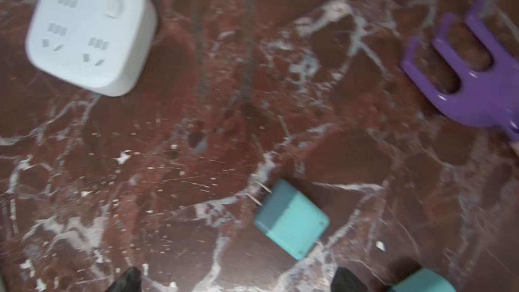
For a straight-on approach to the purple rake at [479, 85], shift the end effector 202 mm right and 47 mm up.
The gripper's remaining advance to be level with the purple rake at [479, 85] is 123 mm.
